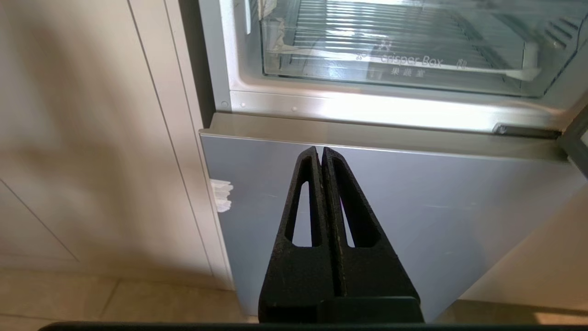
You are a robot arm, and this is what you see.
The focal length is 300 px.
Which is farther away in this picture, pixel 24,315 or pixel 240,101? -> pixel 24,315
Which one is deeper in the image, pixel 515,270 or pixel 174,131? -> pixel 515,270
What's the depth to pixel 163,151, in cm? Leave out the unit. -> 60.0
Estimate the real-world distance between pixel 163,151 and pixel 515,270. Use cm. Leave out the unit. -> 101.3
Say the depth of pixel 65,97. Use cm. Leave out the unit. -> 52.2
